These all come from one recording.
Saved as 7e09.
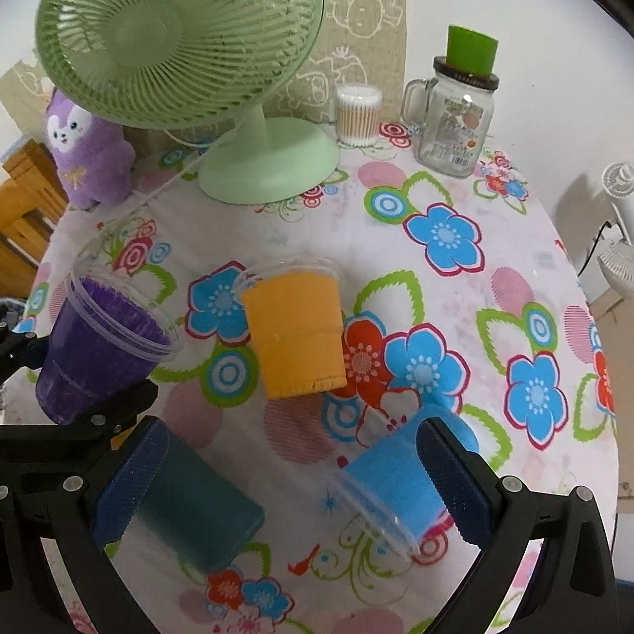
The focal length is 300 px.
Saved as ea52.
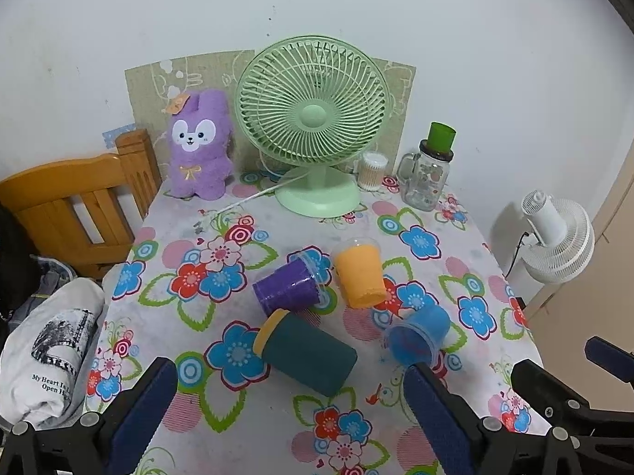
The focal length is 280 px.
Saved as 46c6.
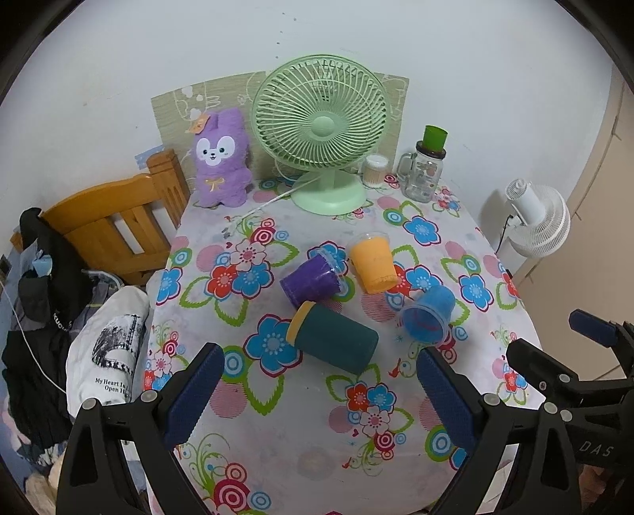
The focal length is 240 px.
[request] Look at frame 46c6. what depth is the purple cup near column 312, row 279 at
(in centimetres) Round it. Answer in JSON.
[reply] {"value_cm": 34}
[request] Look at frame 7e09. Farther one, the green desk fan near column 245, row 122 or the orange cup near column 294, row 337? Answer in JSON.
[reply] {"value": "green desk fan"}
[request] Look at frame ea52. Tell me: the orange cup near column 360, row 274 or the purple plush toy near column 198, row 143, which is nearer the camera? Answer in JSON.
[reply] {"value": "orange cup"}
